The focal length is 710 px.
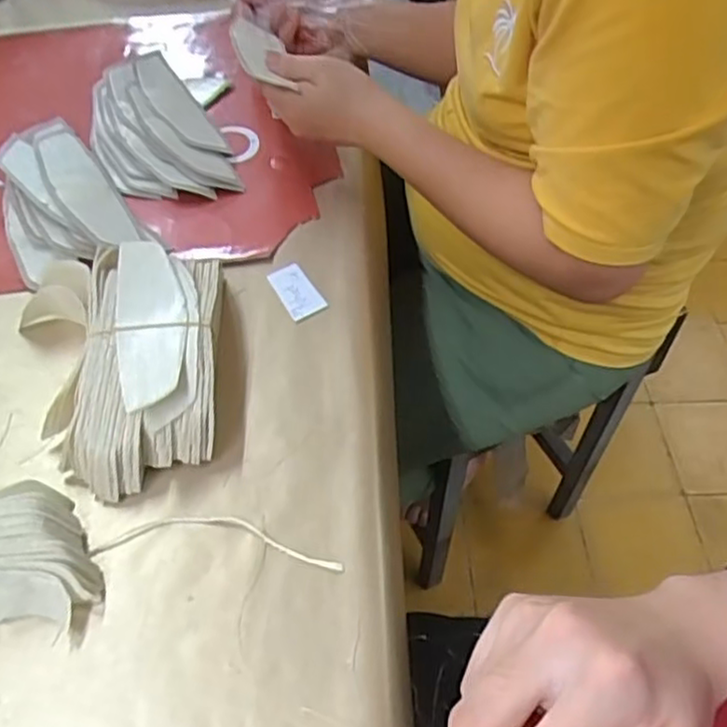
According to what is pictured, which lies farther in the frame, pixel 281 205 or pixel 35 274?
pixel 281 205

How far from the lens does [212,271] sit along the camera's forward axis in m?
0.51

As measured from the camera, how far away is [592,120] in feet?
1.46

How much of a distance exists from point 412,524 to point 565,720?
838 mm

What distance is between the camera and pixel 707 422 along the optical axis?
133.3cm

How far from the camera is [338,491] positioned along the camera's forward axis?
17.23 inches

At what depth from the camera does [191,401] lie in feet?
1.41

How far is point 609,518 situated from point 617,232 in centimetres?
84.5

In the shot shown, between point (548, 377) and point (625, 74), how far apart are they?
299 mm

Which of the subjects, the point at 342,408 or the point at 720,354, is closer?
the point at 342,408

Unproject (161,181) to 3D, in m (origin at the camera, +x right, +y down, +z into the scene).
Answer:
(-0.171, -0.154, 0.601)

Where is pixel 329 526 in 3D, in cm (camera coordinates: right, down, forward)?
(-2.0, 9.7, 42.5)

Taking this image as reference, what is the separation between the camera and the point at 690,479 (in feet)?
4.11

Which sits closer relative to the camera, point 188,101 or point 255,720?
point 255,720

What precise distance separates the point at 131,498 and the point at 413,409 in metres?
0.30

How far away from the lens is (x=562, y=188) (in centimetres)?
48.1

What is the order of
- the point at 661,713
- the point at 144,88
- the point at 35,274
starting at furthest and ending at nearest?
the point at 144,88 > the point at 35,274 > the point at 661,713

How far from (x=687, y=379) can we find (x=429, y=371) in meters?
0.94

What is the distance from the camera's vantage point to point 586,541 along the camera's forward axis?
3.860 ft

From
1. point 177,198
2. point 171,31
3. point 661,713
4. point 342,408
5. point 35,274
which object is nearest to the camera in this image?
point 661,713

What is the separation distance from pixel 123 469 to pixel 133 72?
0.44m

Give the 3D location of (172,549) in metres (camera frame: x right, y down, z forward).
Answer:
(-0.111, 0.109, 0.414)

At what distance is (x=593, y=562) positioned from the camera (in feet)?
3.78
